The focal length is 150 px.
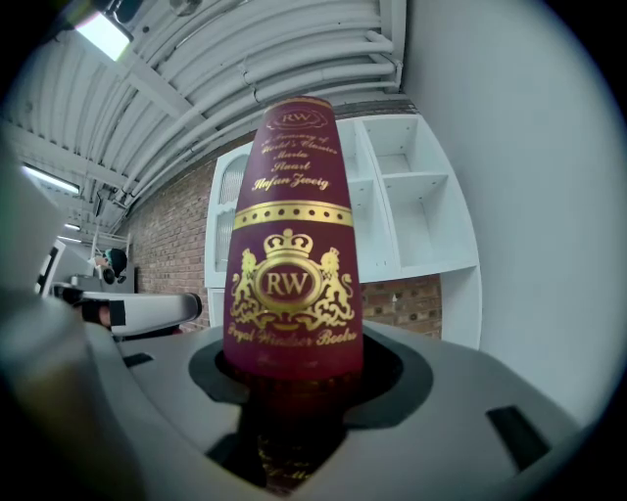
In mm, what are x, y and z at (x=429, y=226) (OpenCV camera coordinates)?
(527, -100, 570)

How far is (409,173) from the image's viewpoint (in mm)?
411

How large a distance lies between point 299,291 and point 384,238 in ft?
1.429

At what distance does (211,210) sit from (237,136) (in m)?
1.102

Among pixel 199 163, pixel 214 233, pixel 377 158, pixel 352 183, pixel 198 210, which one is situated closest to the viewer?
pixel 352 183

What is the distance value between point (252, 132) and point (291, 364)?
5.232 ft

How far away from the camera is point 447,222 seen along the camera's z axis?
444 millimetres

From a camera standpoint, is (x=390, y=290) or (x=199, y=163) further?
(x=199, y=163)

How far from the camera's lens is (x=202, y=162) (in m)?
1.202

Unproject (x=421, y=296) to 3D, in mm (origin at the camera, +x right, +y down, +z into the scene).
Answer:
(523, 236, 606)

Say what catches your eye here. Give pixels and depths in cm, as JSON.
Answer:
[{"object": "book", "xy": [291, 245], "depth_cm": 5.1}]

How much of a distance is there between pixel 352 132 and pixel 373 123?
0.336 feet

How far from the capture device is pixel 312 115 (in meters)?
0.072

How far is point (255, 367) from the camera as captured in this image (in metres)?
0.045

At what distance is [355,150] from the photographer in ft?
2.107

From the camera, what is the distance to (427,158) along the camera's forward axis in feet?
1.557

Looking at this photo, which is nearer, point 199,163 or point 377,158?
point 377,158

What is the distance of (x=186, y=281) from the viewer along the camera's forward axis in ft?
3.227
